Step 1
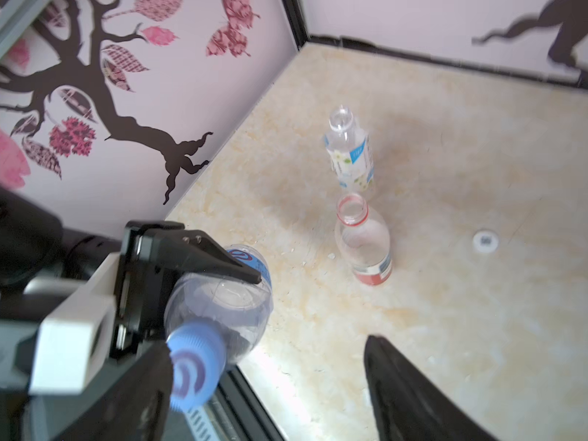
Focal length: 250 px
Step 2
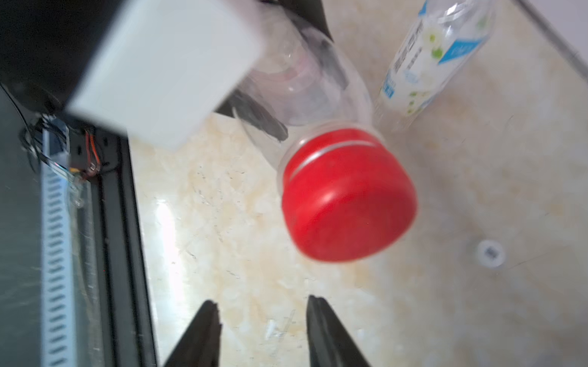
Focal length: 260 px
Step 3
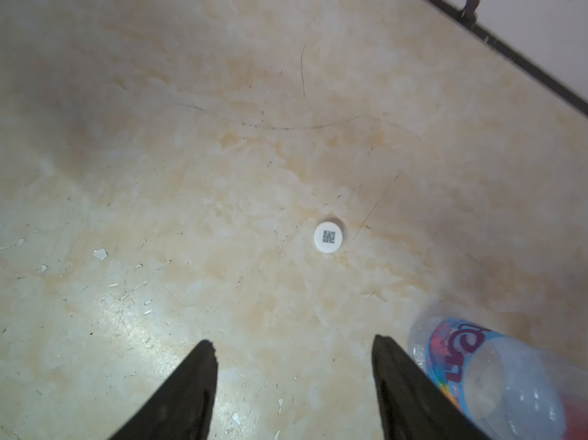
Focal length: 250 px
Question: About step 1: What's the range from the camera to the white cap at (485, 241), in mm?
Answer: 407 millimeters

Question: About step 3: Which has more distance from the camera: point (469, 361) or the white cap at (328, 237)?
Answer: the white cap at (328, 237)

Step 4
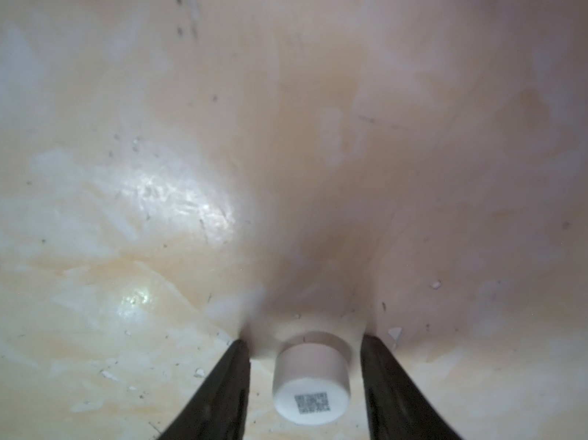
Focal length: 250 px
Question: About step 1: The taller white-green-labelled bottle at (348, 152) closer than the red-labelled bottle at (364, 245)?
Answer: no

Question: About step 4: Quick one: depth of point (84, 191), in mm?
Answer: 72 millimeters

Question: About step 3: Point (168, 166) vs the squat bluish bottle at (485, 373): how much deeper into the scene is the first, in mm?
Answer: 99 millimeters

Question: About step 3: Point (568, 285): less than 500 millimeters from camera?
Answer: yes

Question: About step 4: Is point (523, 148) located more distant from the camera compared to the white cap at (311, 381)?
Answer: no

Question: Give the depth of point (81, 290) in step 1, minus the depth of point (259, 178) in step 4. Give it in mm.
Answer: 52 millimeters

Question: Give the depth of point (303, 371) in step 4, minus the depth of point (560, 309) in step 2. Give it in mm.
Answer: -255 millimeters

